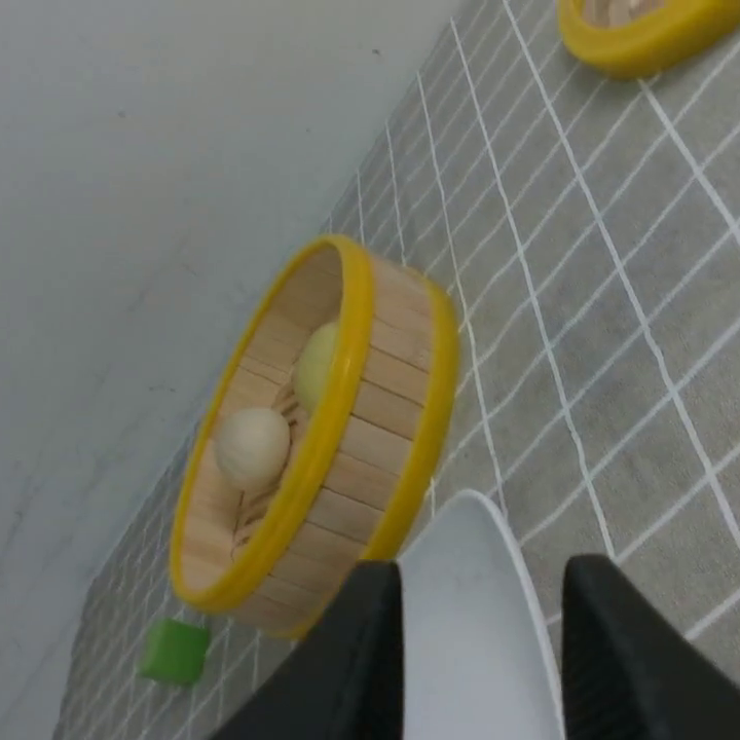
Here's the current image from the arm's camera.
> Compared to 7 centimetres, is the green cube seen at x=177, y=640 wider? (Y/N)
N
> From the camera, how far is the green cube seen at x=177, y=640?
64.6 centimetres
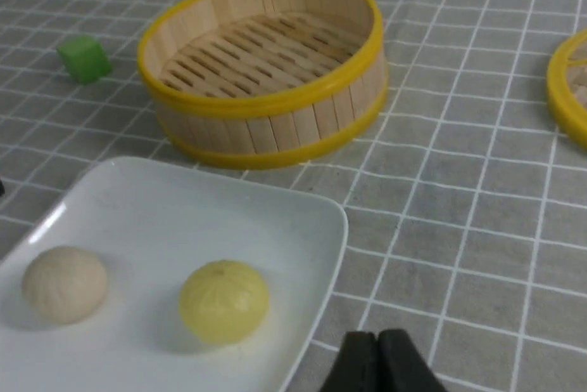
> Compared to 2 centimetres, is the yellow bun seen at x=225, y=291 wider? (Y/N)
Y
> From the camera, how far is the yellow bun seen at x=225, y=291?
34.7 centimetres
